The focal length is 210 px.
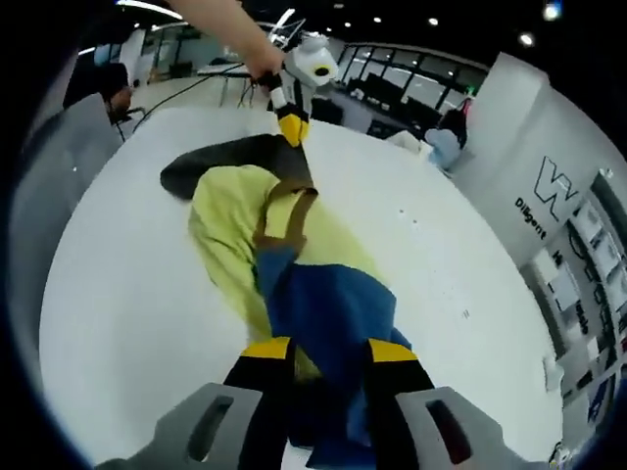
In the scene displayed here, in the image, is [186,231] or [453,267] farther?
[453,267]

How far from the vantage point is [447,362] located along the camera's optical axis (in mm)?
198

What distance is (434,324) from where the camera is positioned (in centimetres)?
23.3

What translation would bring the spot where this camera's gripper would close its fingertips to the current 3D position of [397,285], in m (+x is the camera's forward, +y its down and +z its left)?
(0.126, -0.002, -0.082)

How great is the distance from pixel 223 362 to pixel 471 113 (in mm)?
2864

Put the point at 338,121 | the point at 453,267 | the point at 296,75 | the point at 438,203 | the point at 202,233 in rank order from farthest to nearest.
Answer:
the point at 338,121 → the point at 438,203 → the point at 453,267 → the point at 296,75 → the point at 202,233

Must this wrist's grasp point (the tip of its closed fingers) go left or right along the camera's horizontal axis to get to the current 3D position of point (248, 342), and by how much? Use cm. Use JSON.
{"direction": "left", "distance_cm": 7.5}

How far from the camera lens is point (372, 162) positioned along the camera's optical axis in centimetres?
52.6

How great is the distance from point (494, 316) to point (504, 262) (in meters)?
0.344

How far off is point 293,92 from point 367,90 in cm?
270.8

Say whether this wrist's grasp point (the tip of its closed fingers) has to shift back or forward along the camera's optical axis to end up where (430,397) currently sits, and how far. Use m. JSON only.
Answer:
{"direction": "back", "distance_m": 0.079}

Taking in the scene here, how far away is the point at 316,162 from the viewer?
0.402m

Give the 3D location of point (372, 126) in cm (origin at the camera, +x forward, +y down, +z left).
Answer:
(191.3, -125.0, -50.4)

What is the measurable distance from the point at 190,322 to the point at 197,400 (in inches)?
4.68

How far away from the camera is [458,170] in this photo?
186.8cm

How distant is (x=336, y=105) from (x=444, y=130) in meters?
1.436

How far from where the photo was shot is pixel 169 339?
0.122 meters

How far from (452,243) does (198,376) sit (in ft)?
1.593

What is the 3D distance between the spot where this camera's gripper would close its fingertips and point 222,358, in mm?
100

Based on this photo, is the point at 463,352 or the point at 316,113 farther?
the point at 316,113

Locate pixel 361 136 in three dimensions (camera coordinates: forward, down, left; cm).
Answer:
(69.3, -40.2, -13.7)

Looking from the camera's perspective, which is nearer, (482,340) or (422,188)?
(482,340)

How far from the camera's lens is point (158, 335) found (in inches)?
4.64

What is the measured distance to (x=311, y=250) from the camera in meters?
0.191

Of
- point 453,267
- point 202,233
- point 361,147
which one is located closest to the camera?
point 202,233

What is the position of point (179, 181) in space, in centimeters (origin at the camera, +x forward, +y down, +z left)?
(21.8, -8.4, 19.4)

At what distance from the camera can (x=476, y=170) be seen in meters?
1.800
